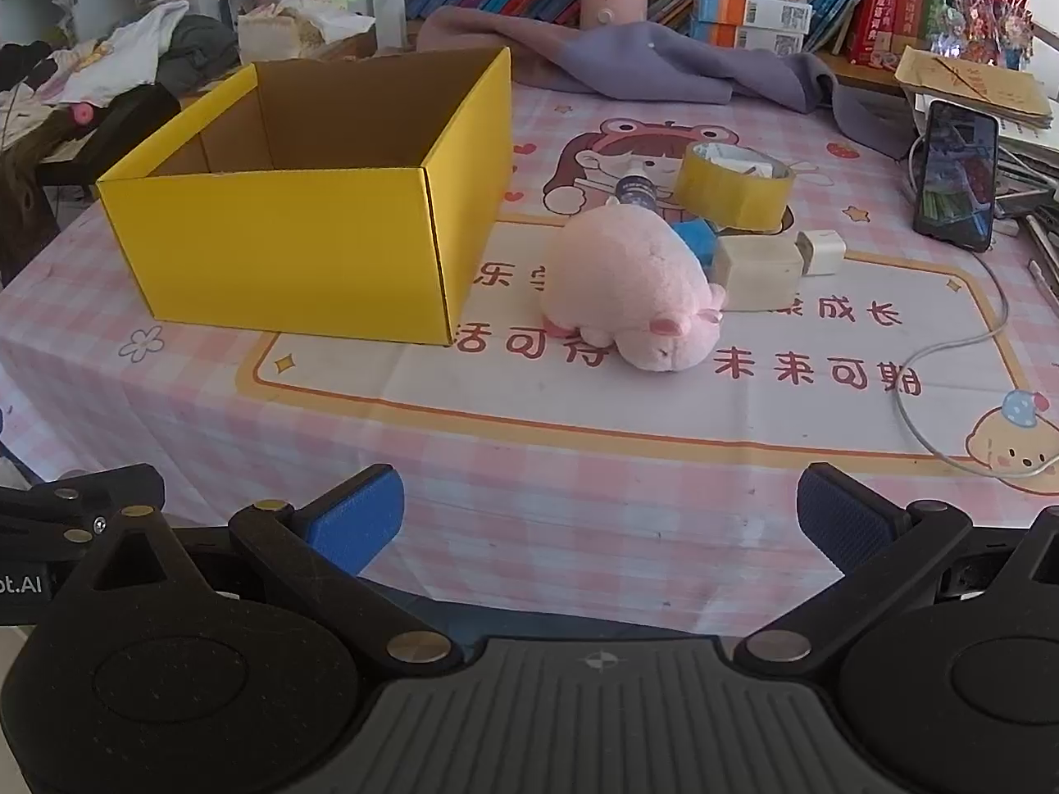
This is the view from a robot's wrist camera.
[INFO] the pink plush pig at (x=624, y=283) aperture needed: 7 cm
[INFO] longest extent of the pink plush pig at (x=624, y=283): 10 cm
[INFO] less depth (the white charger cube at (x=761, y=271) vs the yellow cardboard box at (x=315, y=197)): the yellow cardboard box
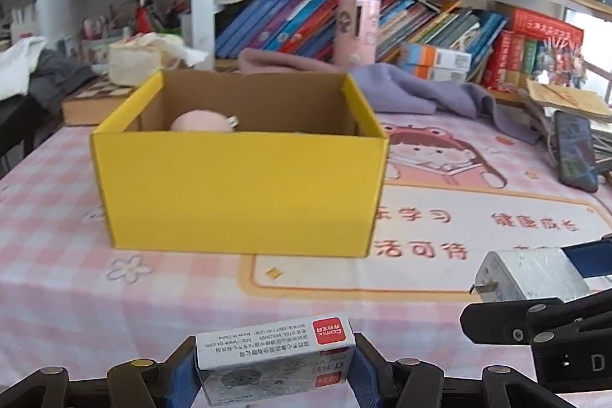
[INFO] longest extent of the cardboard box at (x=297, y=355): 5 cm
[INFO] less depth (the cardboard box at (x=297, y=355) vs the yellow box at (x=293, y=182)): the cardboard box
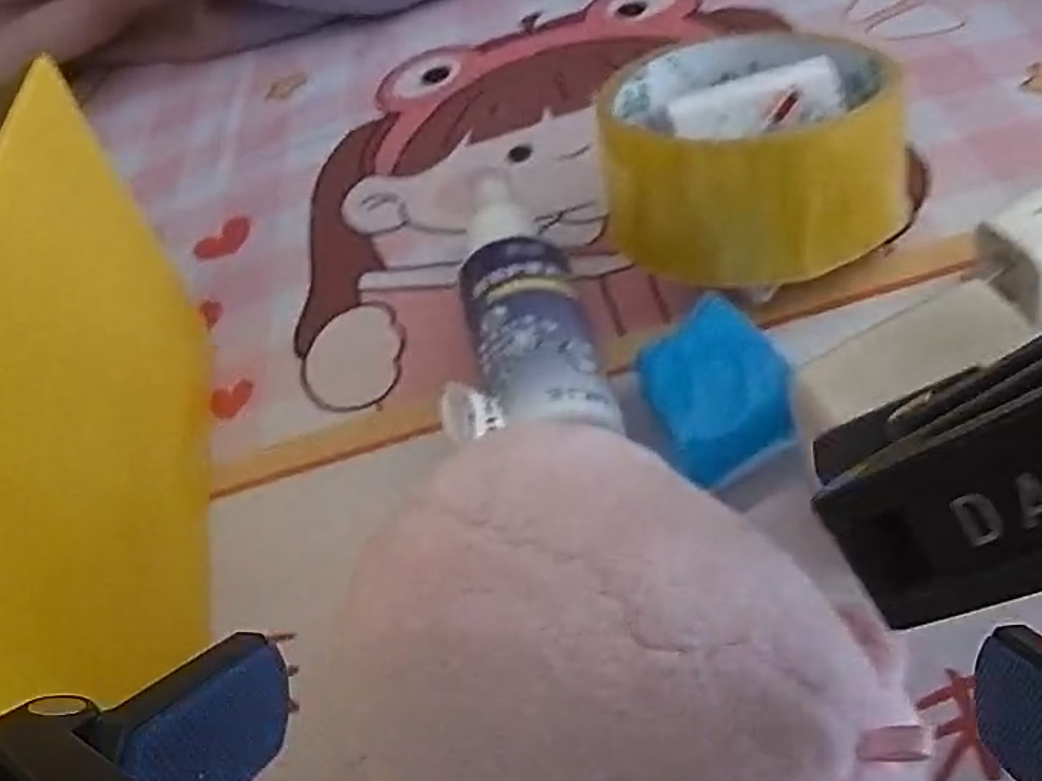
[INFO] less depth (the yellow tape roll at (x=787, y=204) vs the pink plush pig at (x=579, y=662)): the pink plush pig
